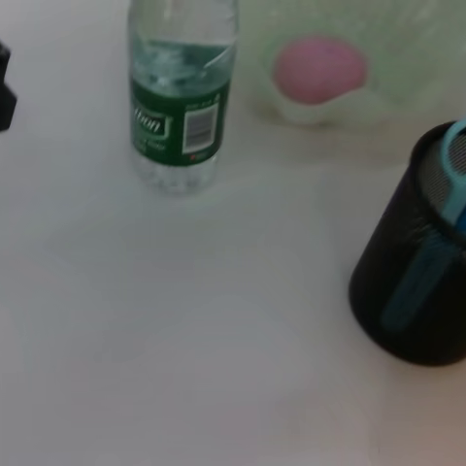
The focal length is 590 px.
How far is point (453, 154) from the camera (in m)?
0.293
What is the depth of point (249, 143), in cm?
43.2
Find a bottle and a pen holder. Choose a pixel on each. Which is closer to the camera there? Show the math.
Bottle: at (179, 96), depth: about 33.8 cm
Pen holder: at (432, 282), depth: about 28.4 cm
Compare the depths: 28.4 < 33.8
Closer: pen holder
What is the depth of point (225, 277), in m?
0.358
